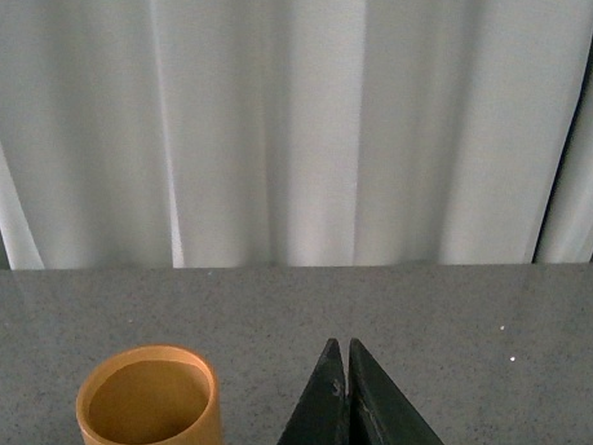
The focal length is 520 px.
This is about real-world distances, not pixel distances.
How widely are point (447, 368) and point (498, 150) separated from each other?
247 millimetres

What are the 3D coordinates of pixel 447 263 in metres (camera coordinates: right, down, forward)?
(0.193, 0.052, 0.660)

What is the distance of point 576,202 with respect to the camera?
1.985 ft

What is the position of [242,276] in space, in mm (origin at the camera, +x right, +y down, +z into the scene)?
(-66, 65, 620)

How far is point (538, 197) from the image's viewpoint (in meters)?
0.607

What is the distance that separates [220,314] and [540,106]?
0.407m

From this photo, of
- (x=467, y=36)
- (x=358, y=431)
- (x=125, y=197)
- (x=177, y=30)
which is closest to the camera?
(x=358, y=431)

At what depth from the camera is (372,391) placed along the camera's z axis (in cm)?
8.1

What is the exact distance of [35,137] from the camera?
539mm

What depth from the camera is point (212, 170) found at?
1.871ft

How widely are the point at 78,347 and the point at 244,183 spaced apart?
249 mm

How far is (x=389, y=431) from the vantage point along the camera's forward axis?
0.238 feet

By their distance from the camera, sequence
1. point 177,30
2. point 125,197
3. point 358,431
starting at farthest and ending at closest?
point 125,197 > point 177,30 > point 358,431

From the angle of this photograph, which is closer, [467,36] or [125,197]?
[467,36]

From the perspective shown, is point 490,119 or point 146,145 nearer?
point 490,119

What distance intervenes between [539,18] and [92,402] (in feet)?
1.673

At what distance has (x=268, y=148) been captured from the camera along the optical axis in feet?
1.947

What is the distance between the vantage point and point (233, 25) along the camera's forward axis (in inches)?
19.75

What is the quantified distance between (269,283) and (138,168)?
0.207 meters

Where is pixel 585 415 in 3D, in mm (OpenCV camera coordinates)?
(251, 168, 442)

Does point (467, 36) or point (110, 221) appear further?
point (110, 221)

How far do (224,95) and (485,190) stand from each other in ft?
1.037

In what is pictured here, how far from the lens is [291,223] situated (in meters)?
0.630
